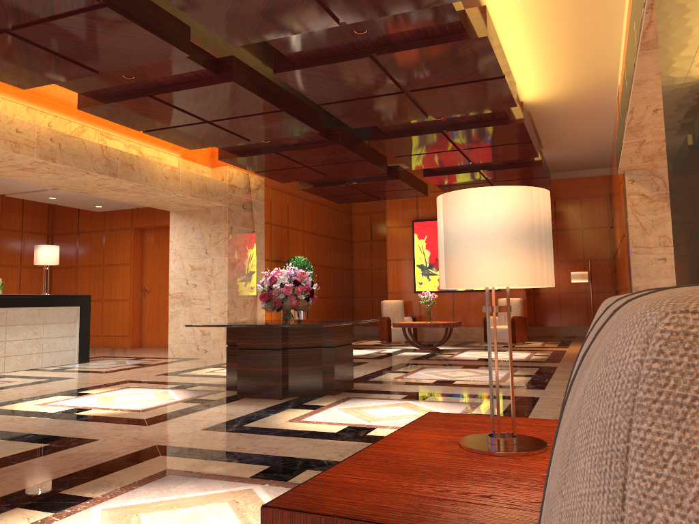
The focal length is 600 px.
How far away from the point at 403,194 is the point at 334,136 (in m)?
4.47

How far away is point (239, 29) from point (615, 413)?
17.6ft

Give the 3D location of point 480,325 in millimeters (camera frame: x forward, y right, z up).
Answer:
(13820, 2987, -2011)

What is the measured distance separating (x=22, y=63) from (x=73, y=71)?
442 mm

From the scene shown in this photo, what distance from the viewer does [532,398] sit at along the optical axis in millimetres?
5841

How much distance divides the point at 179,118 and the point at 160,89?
0.88m

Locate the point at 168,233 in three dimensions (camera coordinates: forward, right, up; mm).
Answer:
(13613, -4079, 108)

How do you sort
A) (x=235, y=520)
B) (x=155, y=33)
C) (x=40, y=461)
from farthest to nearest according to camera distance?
(x=155, y=33)
(x=40, y=461)
(x=235, y=520)

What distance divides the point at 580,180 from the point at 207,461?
13770 mm

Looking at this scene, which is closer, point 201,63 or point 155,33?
point 155,33

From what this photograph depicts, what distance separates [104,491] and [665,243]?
7740 millimetres

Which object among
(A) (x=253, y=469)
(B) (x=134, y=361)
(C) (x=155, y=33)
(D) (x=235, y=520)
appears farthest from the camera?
(B) (x=134, y=361)

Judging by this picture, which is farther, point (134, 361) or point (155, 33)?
point (134, 361)

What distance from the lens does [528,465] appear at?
5.07ft

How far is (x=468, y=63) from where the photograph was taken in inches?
235

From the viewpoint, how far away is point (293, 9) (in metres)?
4.82

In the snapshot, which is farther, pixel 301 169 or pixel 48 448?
pixel 301 169

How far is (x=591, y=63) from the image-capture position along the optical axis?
838 centimetres

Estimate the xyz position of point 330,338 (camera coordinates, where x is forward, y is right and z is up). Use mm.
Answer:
(6281, -195, -1049)

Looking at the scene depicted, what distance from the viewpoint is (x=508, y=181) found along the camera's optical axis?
12.0m

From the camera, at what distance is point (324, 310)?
50.9 feet

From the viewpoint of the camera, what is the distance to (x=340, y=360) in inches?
252

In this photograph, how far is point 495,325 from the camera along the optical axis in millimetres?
1760
